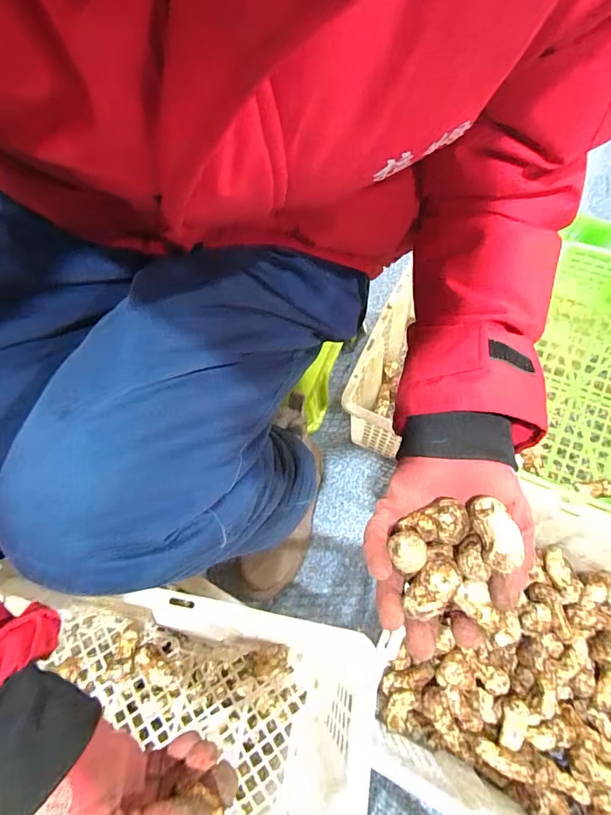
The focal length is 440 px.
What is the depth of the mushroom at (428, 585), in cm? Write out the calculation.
Endpoints: (406, 616), (457, 566)
True size: about 4.4 cm
Apparent size = sqrt((457 - 406)^2 + (616 - 566)^2) = 71 px
Distance from the camera = focal length * true size / apparent size = 440 * 4.4 / 71 = 27.3 cm
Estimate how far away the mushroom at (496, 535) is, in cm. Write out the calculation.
Endpoints: (480, 496), (510, 573)
True size: about 5.1 cm
Apparent size = sqrt((510 - 480)^2 + (573 - 496)^2) = 83 px
Distance from the camera = focal length * true size / apparent size = 440 * 5.1 / 83 = 27.0 cm
